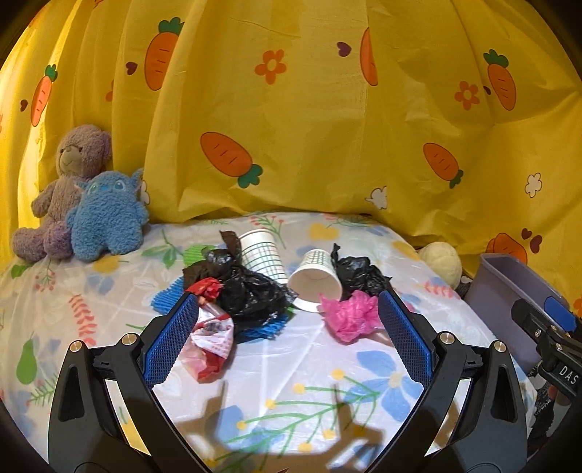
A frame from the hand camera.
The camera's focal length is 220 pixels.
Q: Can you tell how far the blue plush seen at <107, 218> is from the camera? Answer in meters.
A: about 0.320 meters
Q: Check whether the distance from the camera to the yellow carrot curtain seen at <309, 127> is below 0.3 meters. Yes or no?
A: no
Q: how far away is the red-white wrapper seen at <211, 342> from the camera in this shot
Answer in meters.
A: about 0.175 meters
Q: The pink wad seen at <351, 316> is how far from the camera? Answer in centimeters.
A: about 22.1 centimeters
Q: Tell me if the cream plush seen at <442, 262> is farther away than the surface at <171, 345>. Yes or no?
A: yes
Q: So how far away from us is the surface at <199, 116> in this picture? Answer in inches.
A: about 15.6 inches
